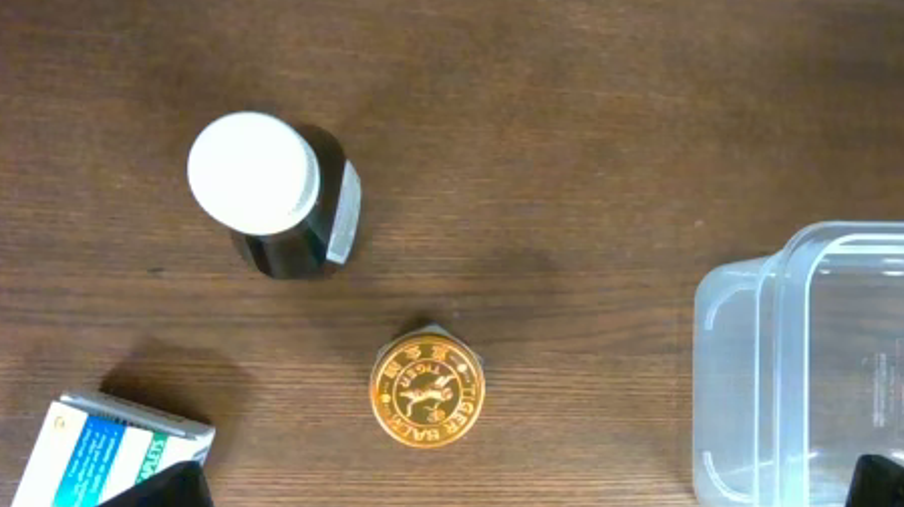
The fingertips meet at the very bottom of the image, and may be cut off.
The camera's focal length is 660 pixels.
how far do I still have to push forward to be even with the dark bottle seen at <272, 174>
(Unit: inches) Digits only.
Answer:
3.4
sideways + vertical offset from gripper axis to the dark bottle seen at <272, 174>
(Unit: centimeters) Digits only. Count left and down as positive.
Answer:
[+6.5, -2.0]
